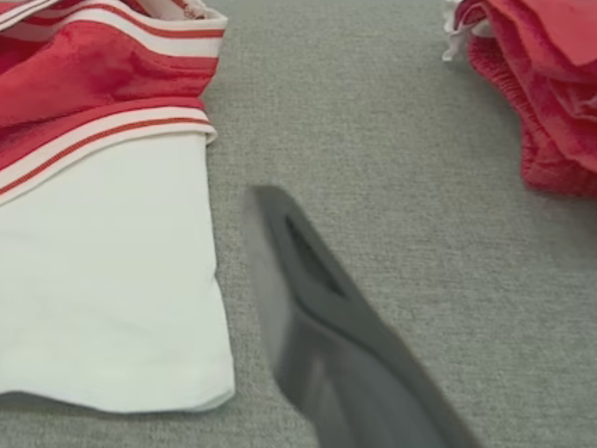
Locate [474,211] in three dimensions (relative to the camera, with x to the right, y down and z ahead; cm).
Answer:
(5.8, -0.5, 26.9)

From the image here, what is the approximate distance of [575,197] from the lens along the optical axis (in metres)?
0.28

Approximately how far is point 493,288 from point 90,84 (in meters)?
0.16

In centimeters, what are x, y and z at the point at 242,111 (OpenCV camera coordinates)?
(-2.3, -4.8, 30.1)

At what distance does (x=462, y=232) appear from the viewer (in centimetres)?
26.1

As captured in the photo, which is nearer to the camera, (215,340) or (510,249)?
(215,340)

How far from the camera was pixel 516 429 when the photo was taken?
21.0cm

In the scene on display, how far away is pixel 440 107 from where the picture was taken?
319 millimetres

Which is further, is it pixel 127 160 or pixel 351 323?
pixel 127 160

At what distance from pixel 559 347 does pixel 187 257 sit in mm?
109

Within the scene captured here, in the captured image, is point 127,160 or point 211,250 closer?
point 211,250

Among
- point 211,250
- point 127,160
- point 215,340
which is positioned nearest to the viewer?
point 215,340

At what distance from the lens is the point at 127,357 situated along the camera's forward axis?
200 mm

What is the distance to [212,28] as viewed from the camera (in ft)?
0.93

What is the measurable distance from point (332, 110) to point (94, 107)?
102 mm

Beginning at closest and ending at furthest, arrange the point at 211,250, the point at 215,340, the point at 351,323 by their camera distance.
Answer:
the point at 351,323 < the point at 215,340 < the point at 211,250

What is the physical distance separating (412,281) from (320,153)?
0.222 ft

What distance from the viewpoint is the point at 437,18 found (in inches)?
15.32

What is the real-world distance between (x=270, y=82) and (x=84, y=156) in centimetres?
10.5

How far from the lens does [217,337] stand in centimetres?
20.9

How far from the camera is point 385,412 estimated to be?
7.7 centimetres

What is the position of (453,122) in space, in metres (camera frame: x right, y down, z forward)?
(0.060, -0.042, 0.309)

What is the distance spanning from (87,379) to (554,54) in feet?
0.61
